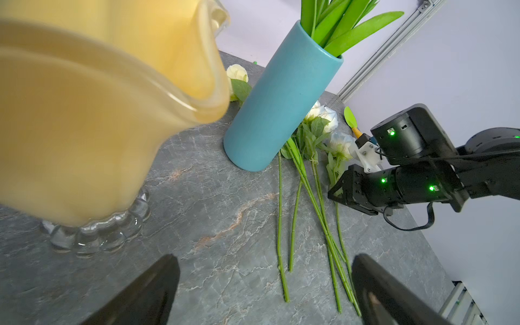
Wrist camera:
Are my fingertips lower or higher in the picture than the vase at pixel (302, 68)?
lower
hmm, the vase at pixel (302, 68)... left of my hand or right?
right
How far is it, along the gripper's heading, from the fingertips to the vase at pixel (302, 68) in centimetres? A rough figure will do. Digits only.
17
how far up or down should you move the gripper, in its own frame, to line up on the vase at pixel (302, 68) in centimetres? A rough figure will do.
up: 8
